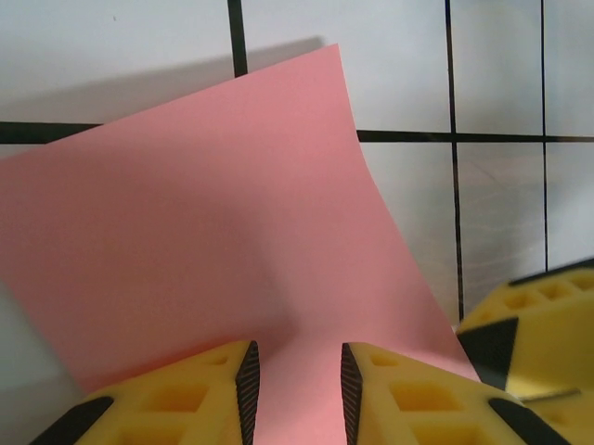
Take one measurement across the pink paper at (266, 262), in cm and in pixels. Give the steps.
Real size ≈ 10.1 cm
Endpoints: (56, 351), (387, 212)
Size in pixels = sqrt((387 - 56)^2 + (351 - 212)^2) = 359 px
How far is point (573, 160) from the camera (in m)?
0.24
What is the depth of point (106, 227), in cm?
7.5
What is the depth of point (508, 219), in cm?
18.8
